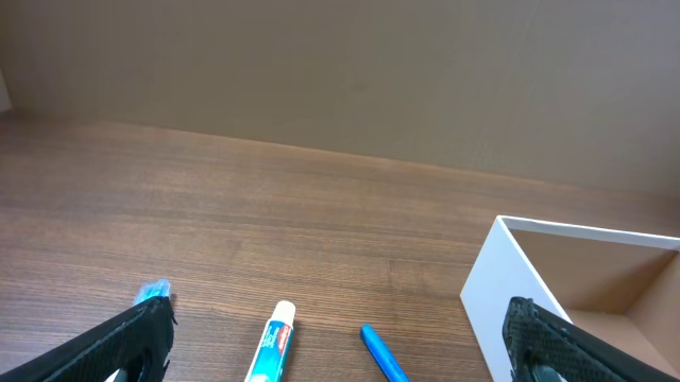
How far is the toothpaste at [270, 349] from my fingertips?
The toothpaste at [270, 349] sits 17.9 centimetres from the gripper's fingertips.
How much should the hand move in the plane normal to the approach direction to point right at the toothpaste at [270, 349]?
The alignment correction needed for the toothpaste at [270, 349] in the gripper's own frame is 5.0 centimetres to the left and 13.8 centimetres down.
